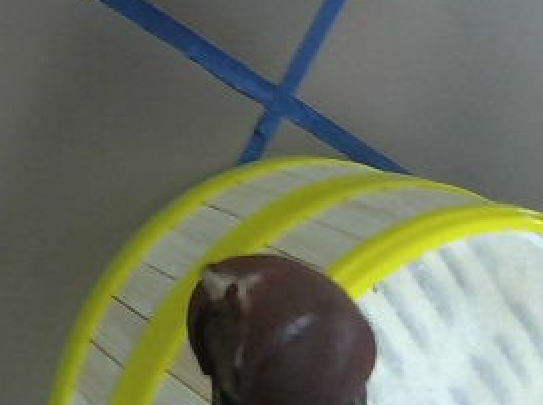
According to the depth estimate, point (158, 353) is 0.318 meters from the camera.
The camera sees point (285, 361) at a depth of 0.148 meters.
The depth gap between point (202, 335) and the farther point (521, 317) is 0.218 meters.
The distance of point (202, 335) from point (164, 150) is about 0.224 meters.
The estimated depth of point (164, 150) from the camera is 0.382 meters.
